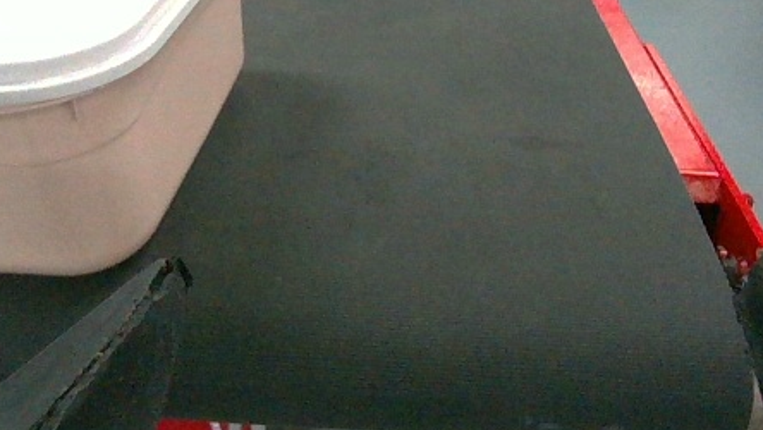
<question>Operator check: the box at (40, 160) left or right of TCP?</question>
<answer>left</answer>
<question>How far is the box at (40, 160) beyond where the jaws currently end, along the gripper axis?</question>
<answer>20.2cm</answer>
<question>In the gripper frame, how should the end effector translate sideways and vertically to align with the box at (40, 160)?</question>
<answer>18.7cm left / 11.4cm down</answer>
